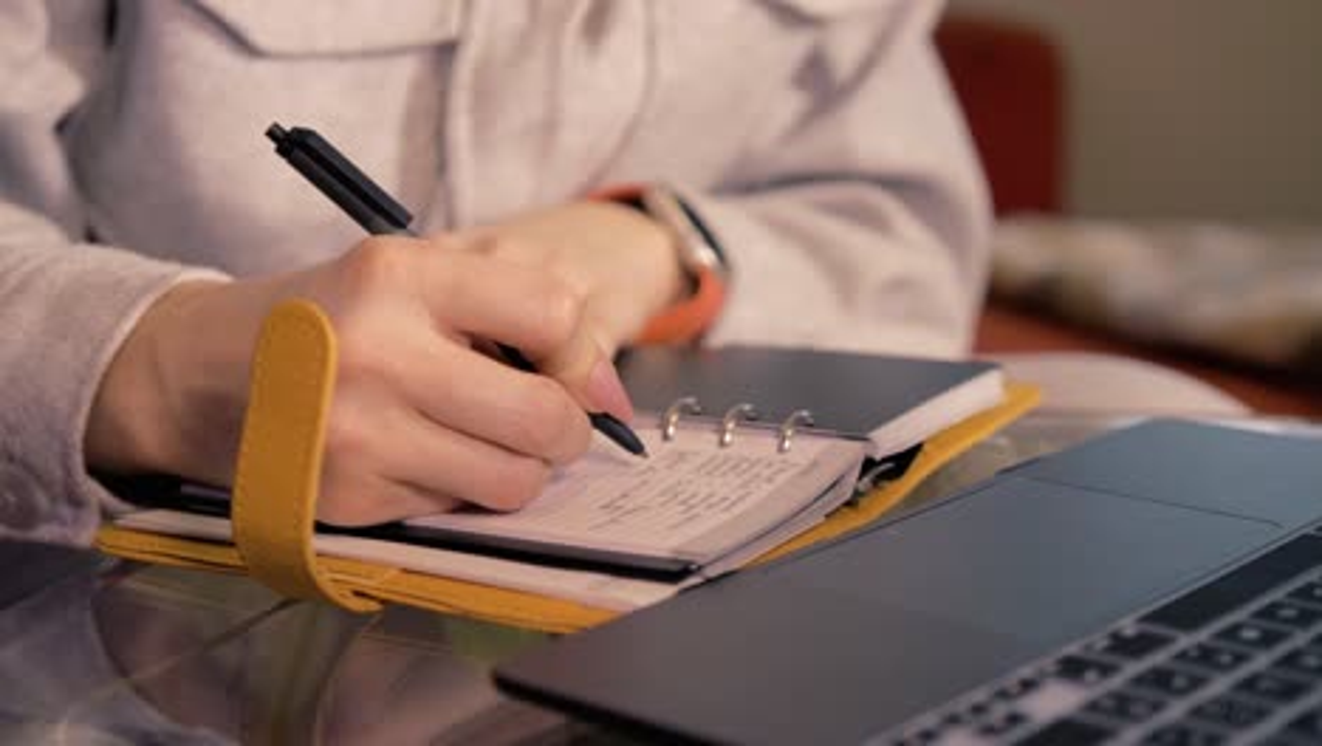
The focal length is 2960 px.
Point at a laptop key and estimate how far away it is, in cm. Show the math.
Location: (1131, 642)
Endpoints: (1088, 648), (1170, 640)
Size in the image = √((1170 - 1088)² + (648 - 640)²) = 82 px
Real size ≈ 1.7 cm
Depth = focal length · real size / size in the image = 2960 · 1.7 / 82 = 61.4 cm
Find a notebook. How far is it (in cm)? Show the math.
Location: (557, 532)
Endpoints: (100, 541), (1032, 397)
Size in the image = √((1032 - 100)² + (541 - 397)²) = 943 px
Real size ≈ 22.1 cm
Depth = focal length · real size / size in the image = 2960 · 22.1 / 943 = 69.4 cm
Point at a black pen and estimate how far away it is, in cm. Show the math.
Location: (394, 221)
Endpoints: (272, 125), (645, 453)
Size in the image = √((645 - 272)² + (453 - 125)²) = 497 px
Real size ≈ 12.6 cm
Depth = focal length · real size / size in the image = 2960 · 12.6 / 497 = 75.0 cm
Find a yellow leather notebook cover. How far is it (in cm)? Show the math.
Location: (351, 580)
Endpoints: (105, 529), (1012, 419)
Size in the image = √((1012 - 105)² + (529 - 419)²) = 914 px
Real size ≈ 21.0 cm
Depth = focal length · real size / size in the image = 2960 · 21.0 / 914 = 68.0 cm
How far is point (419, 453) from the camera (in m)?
0.72
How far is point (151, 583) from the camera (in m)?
0.74
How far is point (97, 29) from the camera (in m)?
0.93
